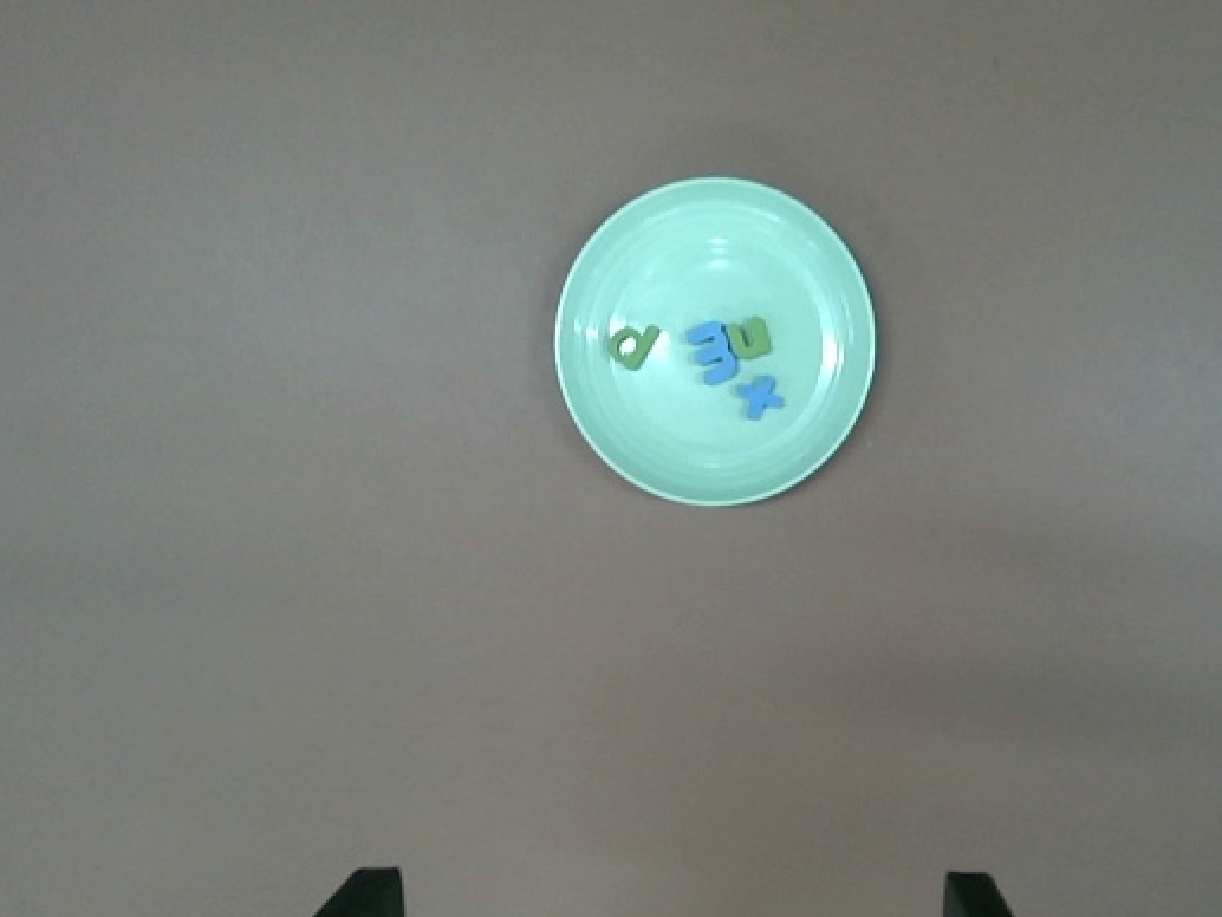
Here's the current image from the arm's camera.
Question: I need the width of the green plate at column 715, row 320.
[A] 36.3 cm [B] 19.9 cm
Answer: B

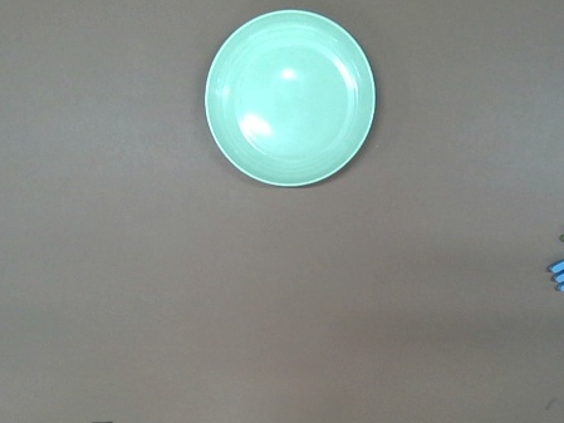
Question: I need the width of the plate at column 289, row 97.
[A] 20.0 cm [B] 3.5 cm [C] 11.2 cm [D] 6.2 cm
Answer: A

